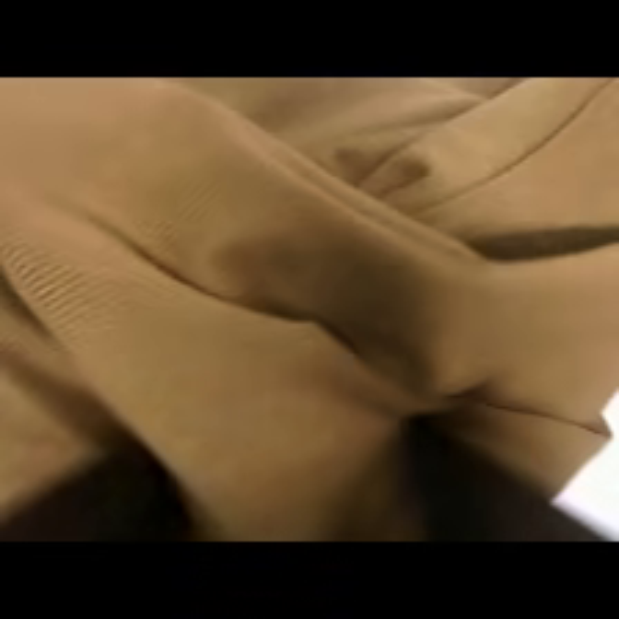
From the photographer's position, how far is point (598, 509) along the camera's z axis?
23.1 cm
